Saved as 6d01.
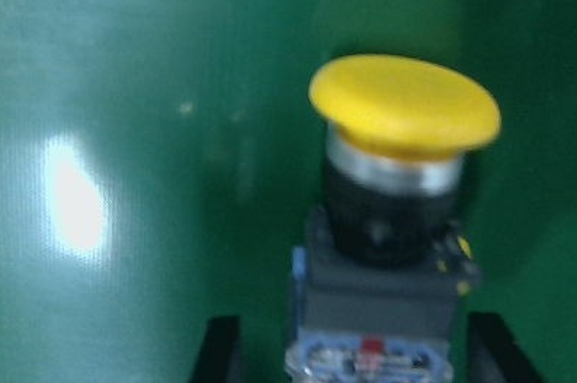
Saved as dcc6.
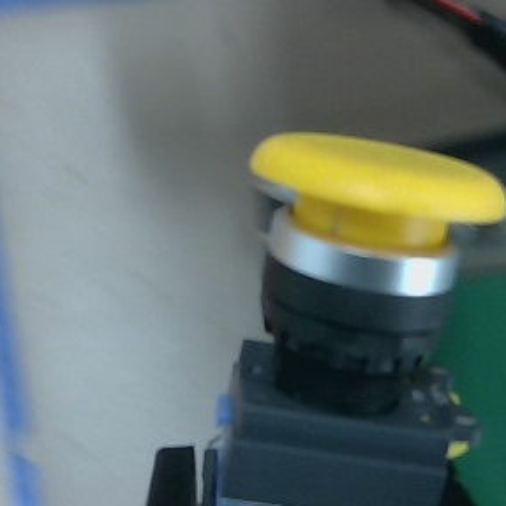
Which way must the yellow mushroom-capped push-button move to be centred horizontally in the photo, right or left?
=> Left
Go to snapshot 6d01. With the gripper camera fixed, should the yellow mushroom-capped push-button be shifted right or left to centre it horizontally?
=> Left
